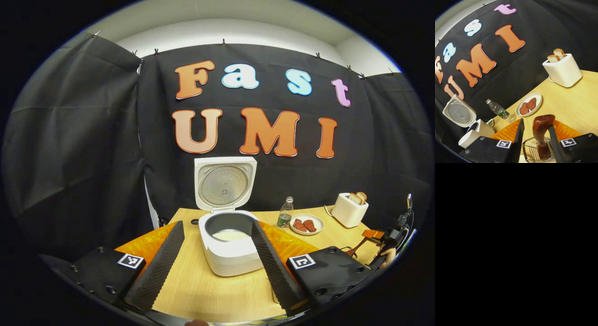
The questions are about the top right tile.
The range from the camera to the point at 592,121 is 142 mm.
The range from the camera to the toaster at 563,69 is 327 mm.
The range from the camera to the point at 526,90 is 776 mm.
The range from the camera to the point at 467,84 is 748 mm.
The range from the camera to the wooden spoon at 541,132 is 99 mm.
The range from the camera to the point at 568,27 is 546 mm.
